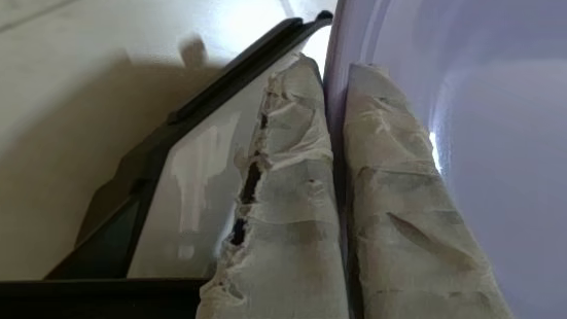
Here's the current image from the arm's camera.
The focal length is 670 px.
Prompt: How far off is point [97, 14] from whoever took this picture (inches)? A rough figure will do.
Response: ~25 inches

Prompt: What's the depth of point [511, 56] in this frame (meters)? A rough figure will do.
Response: ~0.17 meters

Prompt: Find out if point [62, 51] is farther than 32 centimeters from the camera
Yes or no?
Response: yes

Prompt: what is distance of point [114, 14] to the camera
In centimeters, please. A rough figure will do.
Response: ~65 centimeters

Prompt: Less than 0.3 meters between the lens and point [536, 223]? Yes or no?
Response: yes

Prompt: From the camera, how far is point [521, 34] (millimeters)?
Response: ~169 millimeters

